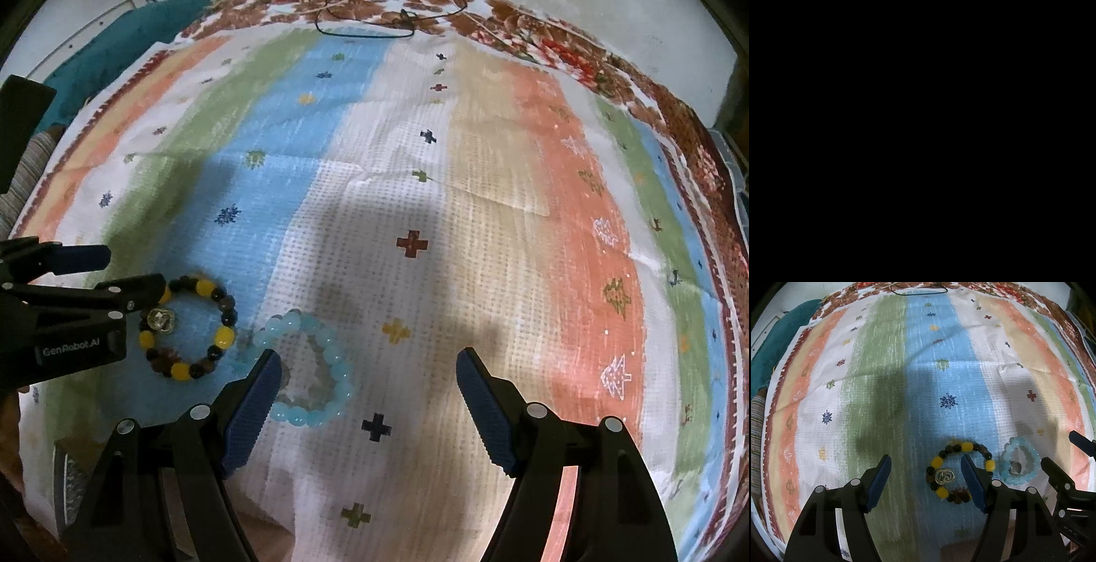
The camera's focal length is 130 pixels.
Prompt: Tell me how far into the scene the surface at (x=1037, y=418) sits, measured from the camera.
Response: Approx. 152 mm

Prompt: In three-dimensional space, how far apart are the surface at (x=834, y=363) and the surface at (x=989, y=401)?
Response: Approx. 286 mm

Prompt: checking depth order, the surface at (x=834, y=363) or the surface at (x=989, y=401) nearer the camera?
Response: The surface at (x=989, y=401)

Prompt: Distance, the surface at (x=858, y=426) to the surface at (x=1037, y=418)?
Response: Approx. 263 mm

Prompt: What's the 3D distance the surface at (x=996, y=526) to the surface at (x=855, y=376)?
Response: Approx. 238 mm

